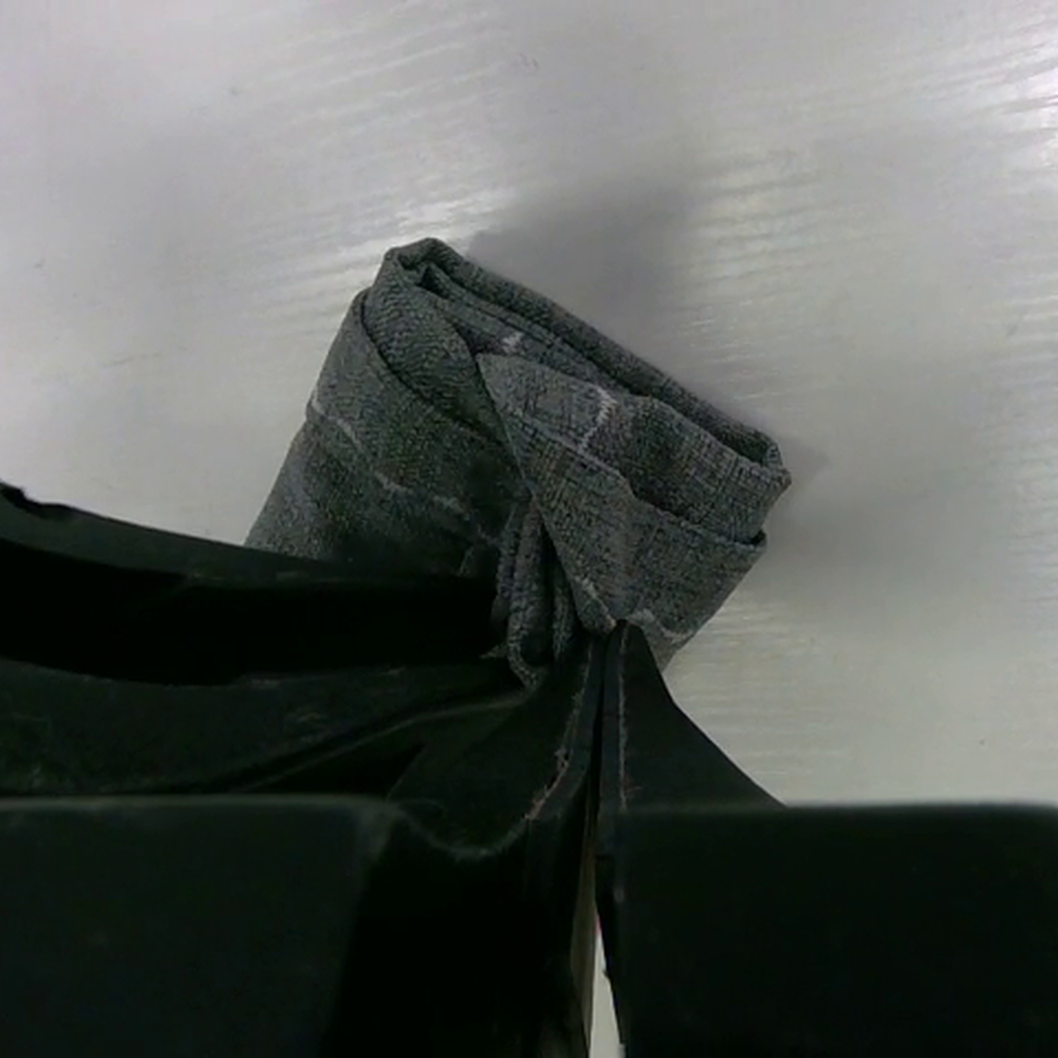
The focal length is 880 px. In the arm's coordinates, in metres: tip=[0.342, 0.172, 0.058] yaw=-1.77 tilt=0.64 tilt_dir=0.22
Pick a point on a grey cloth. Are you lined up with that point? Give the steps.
Grey cloth: pixel (483, 439)
Spot straight below the gripper: (662, 585)
Gap right in the image ≈ -0.023 m
Gap up in the image ≈ 0.035 m
Image right, in the arm's axes = (cos(yaw), sin(yaw)) = (cos(-1.77), sin(-1.77)) = (-0.198, -0.980)
Image up, in the arm's axes = (-sin(yaw), cos(yaw)) = (0.980, -0.198)
Move = gap right × image right + gap up × image up = -0.023 × (-0.198, -0.980) + 0.035 × (0.980, -0.198) = (0.039, 0.016) m
Goal = tip + move = (0.342, 0.172) + (0.039, 0.016) = (0.381, 0.188) m
Distance to move = √(0.039² + 0.016²) = 0.042 m
Lined up (within 0.02 m)? 0.042 ≥ 0.02, so no
